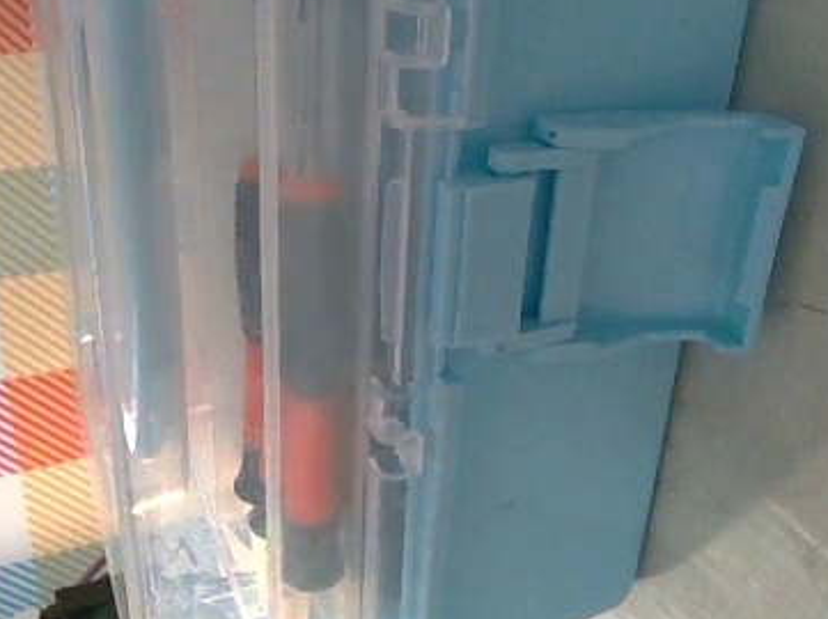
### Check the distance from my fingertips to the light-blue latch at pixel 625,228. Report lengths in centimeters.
The gap is 9.4 centimeters.

